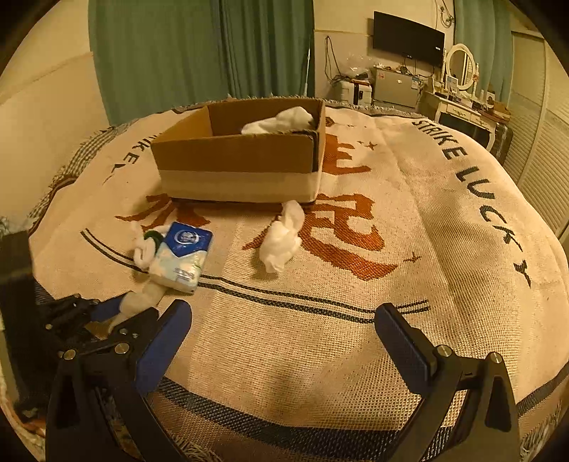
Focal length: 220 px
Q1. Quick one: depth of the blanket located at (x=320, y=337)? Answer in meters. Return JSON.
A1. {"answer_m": 0.175}

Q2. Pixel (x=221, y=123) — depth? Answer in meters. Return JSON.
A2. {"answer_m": 0.371}

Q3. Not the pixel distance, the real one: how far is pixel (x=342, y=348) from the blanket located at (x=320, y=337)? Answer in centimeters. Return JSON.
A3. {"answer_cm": 2.2}

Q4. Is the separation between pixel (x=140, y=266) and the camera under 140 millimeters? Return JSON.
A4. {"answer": false}

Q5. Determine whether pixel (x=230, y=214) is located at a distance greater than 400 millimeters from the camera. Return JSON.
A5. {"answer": false}

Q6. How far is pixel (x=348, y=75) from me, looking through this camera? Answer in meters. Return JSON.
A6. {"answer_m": 1.412}

